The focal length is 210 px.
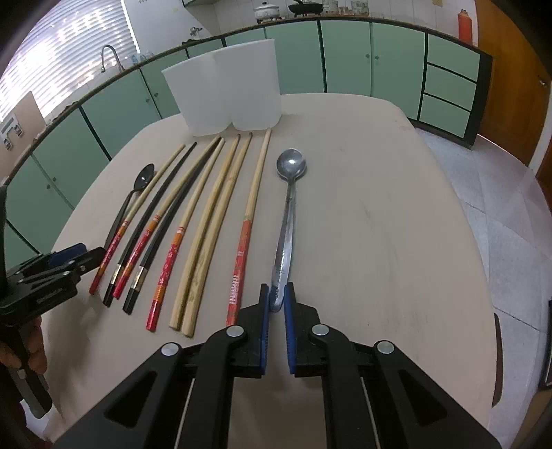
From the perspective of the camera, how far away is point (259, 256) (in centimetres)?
14.3

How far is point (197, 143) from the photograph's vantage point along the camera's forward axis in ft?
0.88

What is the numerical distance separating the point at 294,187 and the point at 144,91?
5.145 ft

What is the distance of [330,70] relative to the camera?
3.833 ft

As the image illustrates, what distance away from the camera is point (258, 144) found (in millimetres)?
234

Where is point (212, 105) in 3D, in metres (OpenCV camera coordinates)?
(-0.087, -0.174, 0.237)

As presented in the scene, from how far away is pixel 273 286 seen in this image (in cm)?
12.8

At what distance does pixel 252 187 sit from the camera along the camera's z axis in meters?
0.18

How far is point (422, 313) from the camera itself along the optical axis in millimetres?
100

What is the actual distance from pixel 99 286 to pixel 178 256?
0.10 m

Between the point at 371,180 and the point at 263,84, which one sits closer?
the point at 371,180

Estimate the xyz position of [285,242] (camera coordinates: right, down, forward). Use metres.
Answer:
(0.006, 0.005, 0.145)

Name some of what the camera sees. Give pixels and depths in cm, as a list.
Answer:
- tabletop [380,225]: 14.2 cm

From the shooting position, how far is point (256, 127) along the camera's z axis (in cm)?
25.4

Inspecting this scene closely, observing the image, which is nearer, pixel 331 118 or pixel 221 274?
pixel 221 274

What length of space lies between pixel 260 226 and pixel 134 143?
41.0cm

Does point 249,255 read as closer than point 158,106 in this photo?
Yes

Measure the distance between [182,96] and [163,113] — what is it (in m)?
1.42
